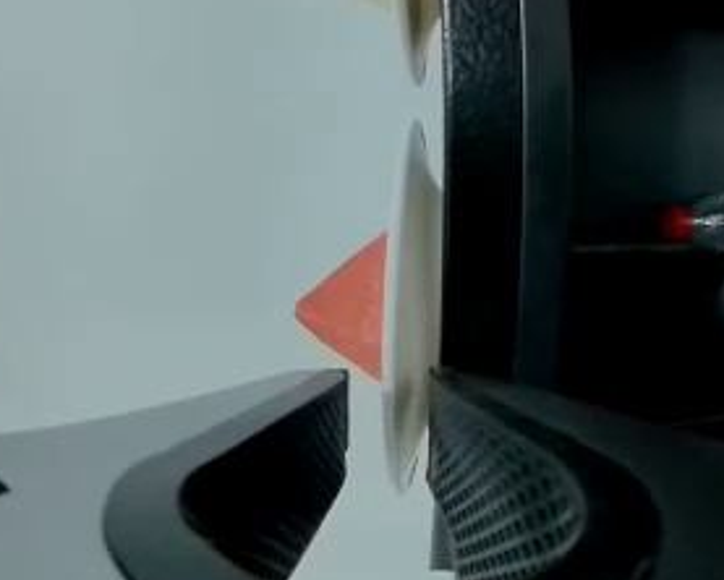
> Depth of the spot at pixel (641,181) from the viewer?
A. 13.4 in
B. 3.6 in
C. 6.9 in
A
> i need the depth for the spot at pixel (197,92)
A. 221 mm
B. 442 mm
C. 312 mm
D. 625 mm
B
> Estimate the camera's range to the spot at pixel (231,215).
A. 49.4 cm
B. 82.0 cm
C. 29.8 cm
A
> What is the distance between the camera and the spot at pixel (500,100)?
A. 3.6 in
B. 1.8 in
A
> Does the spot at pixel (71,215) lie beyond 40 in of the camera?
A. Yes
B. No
B
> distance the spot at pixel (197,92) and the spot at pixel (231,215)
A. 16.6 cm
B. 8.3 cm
A
